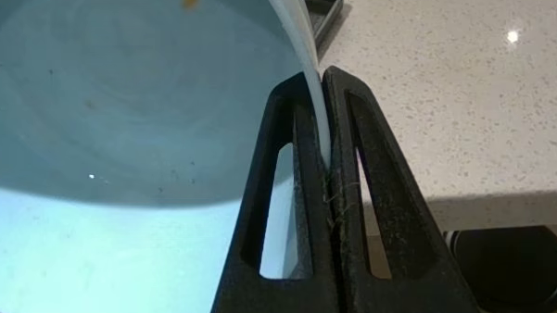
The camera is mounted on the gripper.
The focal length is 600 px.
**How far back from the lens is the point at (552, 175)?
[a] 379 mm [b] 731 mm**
a

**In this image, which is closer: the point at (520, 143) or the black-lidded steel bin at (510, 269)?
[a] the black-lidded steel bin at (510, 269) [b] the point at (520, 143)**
b

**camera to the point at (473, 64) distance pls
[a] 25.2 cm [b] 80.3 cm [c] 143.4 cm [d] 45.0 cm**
d

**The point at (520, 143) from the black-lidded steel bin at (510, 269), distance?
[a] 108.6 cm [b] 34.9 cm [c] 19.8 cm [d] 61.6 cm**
d

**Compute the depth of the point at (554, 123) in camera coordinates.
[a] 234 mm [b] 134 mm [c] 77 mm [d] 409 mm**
d

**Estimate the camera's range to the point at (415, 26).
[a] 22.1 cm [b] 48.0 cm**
b

